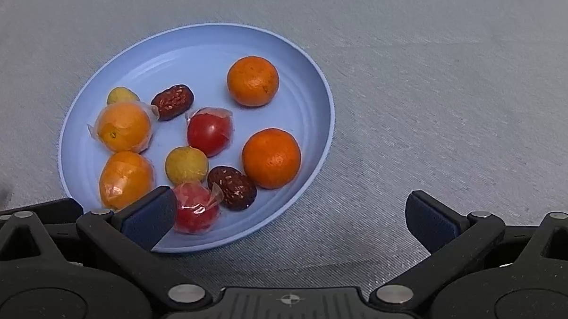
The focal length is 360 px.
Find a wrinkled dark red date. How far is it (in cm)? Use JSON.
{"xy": [175, 100], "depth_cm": 25.5}
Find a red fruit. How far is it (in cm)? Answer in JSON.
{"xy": [209, 127], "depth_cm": 22.6}
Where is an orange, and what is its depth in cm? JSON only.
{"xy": [272, 157], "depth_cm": 20.9}
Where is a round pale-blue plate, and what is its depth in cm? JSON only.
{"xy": [196, 55], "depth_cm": 29.9}
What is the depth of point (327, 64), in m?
0.30
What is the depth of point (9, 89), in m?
0.29
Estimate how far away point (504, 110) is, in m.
0.26
